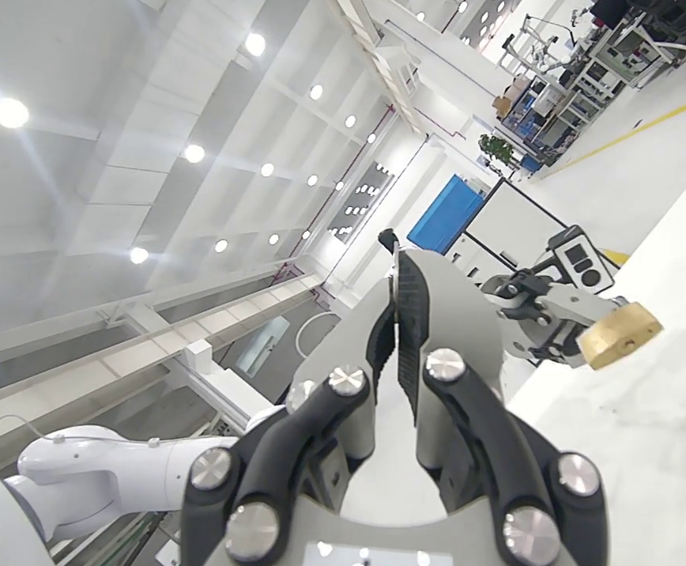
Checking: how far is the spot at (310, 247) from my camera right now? Approx. 306.5 in
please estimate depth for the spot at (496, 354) Approx. 4.1 in
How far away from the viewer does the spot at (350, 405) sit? Approx. 3.7 in
